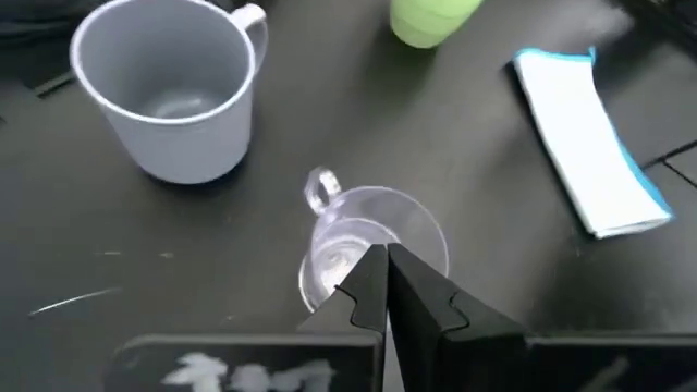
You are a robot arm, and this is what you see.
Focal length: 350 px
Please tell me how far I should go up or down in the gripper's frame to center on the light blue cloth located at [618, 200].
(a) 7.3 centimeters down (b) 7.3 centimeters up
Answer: (a)
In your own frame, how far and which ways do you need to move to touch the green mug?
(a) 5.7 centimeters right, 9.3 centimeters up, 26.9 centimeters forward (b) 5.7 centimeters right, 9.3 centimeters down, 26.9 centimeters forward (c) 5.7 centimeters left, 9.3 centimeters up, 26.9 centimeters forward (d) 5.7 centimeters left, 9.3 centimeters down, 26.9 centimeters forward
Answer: (a)
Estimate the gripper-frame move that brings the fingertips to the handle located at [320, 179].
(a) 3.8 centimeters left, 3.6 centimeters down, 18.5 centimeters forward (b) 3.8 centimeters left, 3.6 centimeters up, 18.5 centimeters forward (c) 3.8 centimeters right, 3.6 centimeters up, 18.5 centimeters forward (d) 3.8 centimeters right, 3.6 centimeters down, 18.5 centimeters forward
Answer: (a)
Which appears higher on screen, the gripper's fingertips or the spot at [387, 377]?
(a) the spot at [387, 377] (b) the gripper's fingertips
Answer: (b)
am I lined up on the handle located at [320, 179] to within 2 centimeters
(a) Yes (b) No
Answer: (b)
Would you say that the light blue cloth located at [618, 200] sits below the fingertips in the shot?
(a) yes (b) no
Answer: (b)
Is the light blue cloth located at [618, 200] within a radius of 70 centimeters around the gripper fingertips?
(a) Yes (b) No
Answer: (a)
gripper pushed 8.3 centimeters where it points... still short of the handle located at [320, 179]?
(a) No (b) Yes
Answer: (b)
